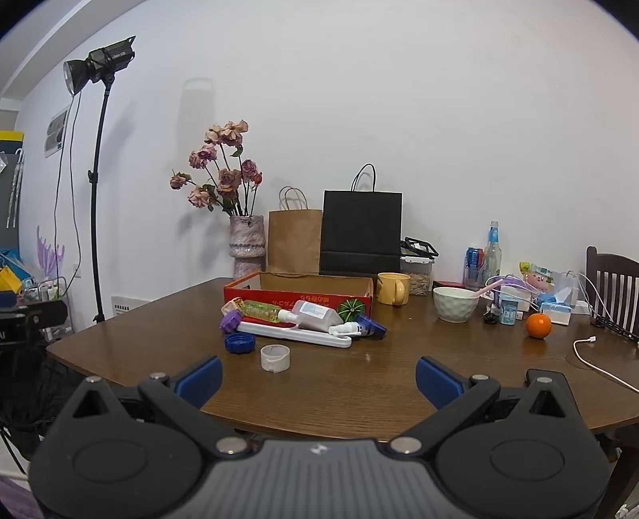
- 3D dist the point at x=461, y=197 to the point at x=364, y=306: 626 mm
- depth order the point at x=461, y=197 vs the point at x=153, y=252 - farther: The point at x=153, y=252
- distance from camera to the point at x=537, y=366: 418 mm
